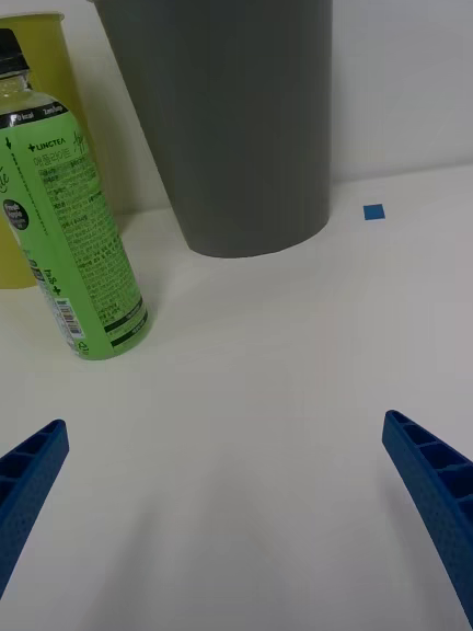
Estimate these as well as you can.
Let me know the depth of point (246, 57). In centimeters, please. 30.4 cm
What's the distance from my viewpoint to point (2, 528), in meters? 0.099 m
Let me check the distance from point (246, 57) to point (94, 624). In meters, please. 0.342 m
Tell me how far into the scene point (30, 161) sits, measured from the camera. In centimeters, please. 23.1 cm
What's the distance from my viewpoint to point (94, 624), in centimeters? 16.8 cm
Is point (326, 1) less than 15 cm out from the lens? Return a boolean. false
